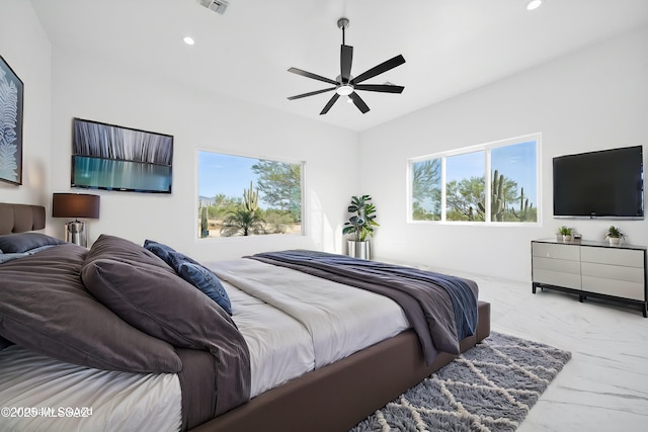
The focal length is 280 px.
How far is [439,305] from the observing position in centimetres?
179

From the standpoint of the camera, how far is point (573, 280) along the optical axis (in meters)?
3.25

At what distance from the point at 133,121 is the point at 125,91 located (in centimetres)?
39

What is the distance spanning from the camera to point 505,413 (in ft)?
4.83

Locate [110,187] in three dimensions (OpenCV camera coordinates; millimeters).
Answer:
(-2659, -354, 3518)

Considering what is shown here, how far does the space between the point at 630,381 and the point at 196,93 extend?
5.37 m

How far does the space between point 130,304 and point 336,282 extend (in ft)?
4.39

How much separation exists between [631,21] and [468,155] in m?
2.23

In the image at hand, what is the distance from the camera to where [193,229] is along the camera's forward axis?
420cm

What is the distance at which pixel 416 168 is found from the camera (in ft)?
18.4

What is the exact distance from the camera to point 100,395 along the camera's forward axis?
32.5 inches

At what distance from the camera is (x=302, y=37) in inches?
123

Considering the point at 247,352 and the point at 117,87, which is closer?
the point at 247,352

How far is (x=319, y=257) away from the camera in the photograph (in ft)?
9.47

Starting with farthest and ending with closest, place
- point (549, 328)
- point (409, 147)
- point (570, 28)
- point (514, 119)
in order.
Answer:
point (409, 147) > point (514, 119) > point (570, 28) > point (549, 328)

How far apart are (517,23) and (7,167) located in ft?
15.5

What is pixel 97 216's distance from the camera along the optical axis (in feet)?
10.1

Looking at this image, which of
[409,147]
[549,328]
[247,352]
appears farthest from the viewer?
[409,147]

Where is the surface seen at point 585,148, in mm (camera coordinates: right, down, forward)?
(3225, -836, 3475)

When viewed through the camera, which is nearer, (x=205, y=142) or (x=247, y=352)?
(x=247, y=352)

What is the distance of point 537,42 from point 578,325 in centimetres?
312

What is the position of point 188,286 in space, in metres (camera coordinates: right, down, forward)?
(-0.55, 0.29, 1.15)

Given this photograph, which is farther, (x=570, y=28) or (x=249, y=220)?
(x=249, y=220)
